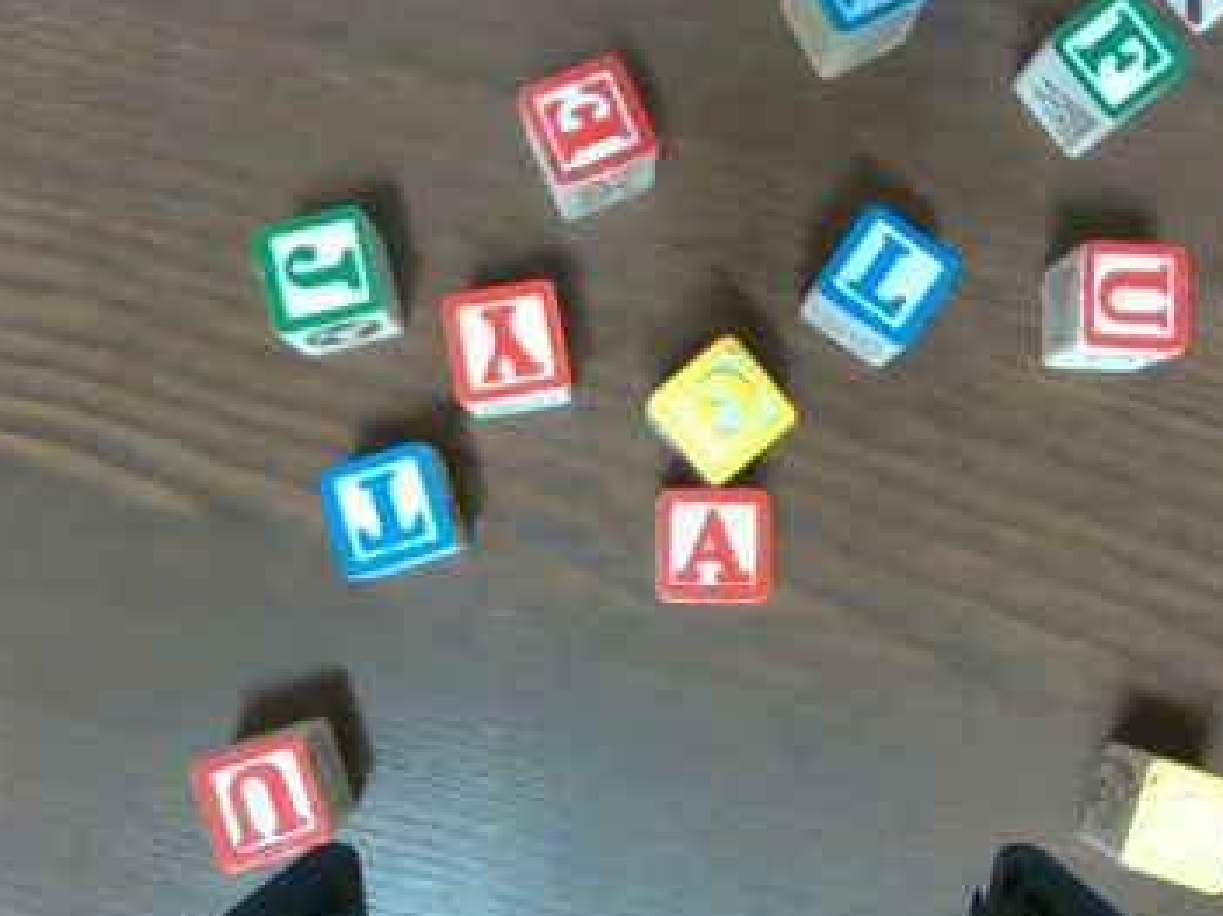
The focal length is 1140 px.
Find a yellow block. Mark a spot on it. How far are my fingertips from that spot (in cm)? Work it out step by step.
Where the fingertips would meet: at (651, 909), depth ~ 9.5 cm
Yellow block: at (719, 416), depth ~ 30.6 cm
Ahead = object depth - fingertip depth = 30.6 - 9.5 = 21.1 cm
Right of the fingertips ~ 1.6 cm
Down from the fingertips ~ -5.9 cm
Distance = sqrt(ahead**2 + right**2 + down**2) = sqrt(21.1**2 + 1.6**2 + (-5.9)**2) = 22.0 cm
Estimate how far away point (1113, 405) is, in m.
0.34
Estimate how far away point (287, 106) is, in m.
0.33
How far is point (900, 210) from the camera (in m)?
0.34
